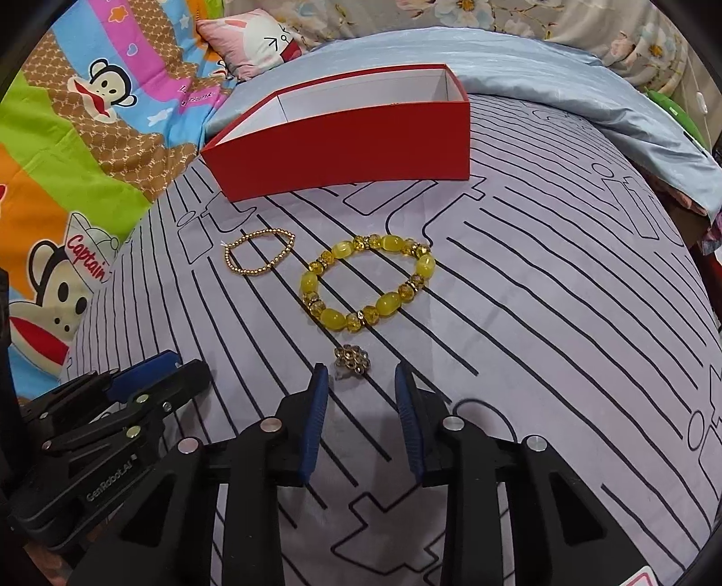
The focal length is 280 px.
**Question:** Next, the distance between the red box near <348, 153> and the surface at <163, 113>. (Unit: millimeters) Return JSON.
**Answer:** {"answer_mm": 557}

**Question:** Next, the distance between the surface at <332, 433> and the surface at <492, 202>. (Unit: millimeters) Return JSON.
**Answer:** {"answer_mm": 177}

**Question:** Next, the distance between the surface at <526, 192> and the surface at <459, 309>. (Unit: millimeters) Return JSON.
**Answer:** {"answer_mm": 119}

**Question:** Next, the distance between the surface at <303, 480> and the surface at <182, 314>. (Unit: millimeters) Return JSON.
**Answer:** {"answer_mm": 175}

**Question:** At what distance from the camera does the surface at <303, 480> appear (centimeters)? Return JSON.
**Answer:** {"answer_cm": 6.2}

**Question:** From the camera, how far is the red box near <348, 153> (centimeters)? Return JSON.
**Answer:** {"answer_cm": 18.9}

